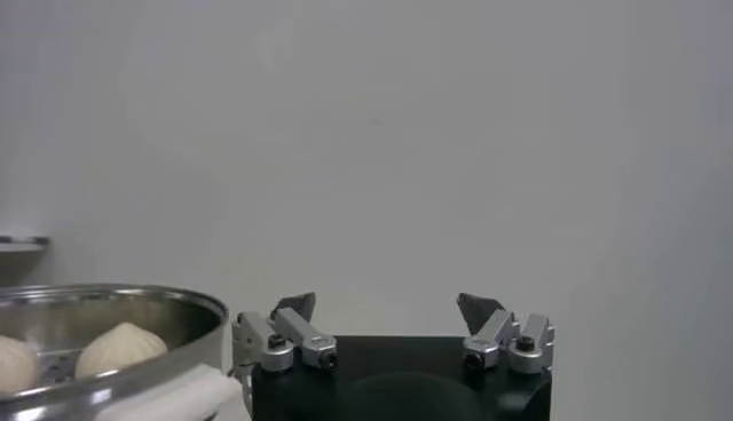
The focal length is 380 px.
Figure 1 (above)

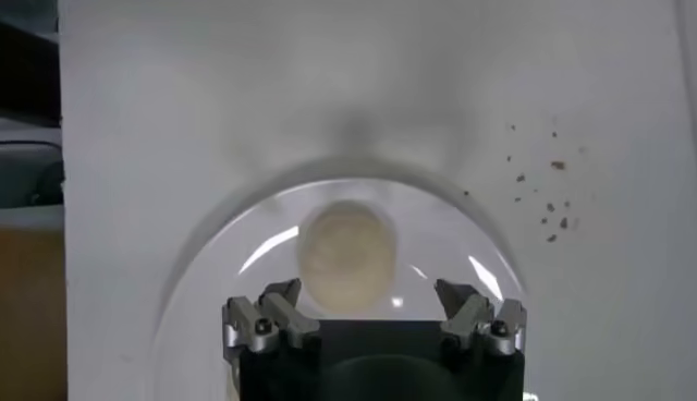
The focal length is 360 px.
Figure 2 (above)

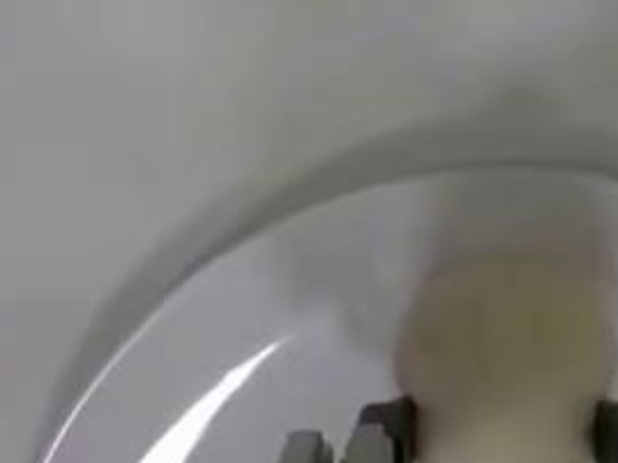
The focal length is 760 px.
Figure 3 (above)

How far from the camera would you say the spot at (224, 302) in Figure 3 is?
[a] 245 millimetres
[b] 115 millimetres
[a] 245 millimetres
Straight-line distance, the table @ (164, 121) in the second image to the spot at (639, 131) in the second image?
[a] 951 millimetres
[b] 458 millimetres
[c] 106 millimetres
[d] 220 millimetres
[b] 458 millimetres
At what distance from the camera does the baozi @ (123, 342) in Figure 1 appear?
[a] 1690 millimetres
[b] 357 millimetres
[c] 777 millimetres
[b] 357 millimetres
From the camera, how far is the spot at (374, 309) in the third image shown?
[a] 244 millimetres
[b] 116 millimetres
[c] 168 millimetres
[a] 244 millimetres
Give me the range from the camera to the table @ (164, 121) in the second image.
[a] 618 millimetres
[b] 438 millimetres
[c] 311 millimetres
[c] 311 millimetres
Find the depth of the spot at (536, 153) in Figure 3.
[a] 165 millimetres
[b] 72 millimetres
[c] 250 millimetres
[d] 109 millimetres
[c] 250 millimetres
